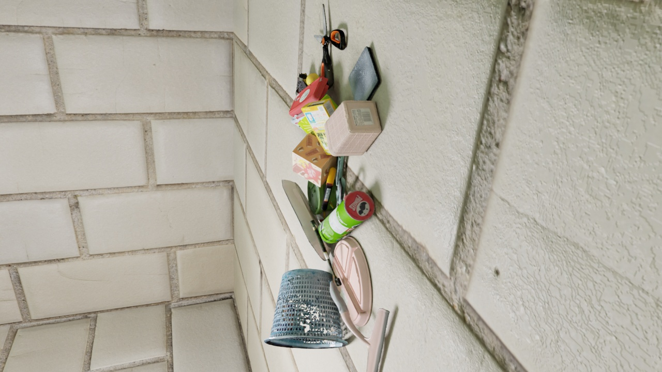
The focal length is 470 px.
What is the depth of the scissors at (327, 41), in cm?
125.8
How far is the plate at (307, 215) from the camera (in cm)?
136.9
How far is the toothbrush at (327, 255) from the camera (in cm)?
123.1
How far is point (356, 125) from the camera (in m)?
1.000
